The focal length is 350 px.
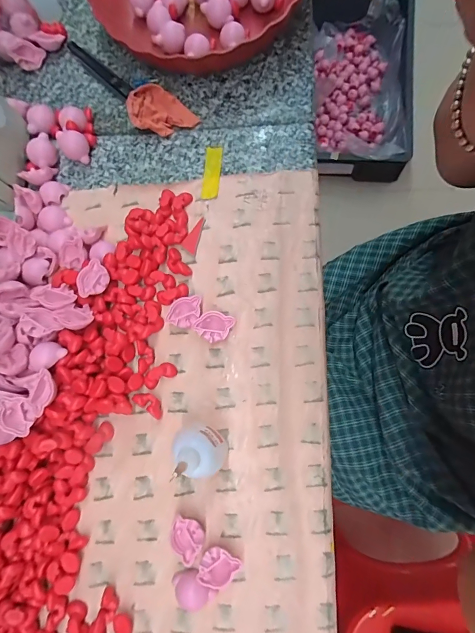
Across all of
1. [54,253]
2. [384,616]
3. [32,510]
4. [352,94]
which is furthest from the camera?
[352,94]

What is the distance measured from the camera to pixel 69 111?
0.39m

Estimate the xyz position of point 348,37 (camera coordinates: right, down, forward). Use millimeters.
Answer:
(389, -977, 1219)

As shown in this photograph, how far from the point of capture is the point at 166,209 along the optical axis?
356 mm

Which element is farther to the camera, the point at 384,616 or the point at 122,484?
the point at 384,616

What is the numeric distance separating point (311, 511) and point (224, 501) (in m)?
0.08

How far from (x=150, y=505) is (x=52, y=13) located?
1.924 ft

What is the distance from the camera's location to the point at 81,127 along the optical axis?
393 millimetres

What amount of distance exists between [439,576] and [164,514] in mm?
513

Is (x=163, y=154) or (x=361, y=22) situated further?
(x=361, y=22)

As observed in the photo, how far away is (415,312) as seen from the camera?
1.021ft

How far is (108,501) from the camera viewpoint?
1.048 feet

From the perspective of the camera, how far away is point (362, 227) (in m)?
1.18

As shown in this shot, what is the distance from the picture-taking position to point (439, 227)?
405 mm

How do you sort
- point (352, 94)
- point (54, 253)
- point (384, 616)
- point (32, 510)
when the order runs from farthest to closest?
point (352, 94) > point (384, 616) > point (54, 253) > point (32, 510)

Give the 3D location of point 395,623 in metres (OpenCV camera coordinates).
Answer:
(0.223, 0.433, 0.494)

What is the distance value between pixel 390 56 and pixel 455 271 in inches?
49.82

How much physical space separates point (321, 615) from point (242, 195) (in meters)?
0.38

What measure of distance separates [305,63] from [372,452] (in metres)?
0.44

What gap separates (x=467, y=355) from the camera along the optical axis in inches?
10.28

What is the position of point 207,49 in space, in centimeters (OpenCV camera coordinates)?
(-3.3, -29.5, 38.7)

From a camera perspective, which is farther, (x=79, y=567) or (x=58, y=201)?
(x=58, y=201)

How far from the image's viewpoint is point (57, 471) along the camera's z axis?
319mm
